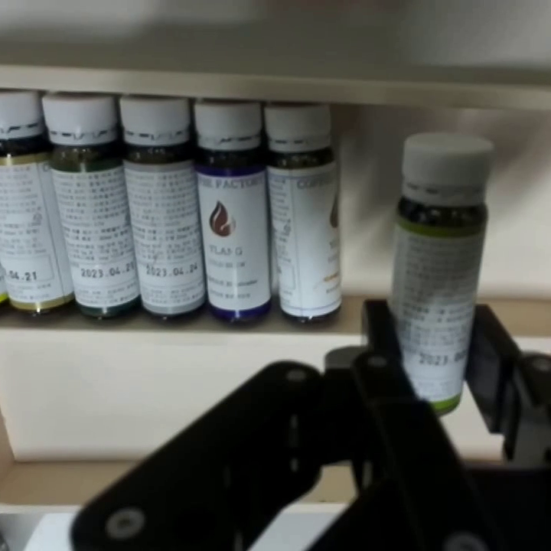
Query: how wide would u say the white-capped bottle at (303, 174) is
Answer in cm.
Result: 2.3 cm.
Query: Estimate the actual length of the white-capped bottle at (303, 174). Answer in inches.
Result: 3.1 in.
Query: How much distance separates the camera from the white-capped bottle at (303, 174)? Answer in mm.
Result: 184 mm.
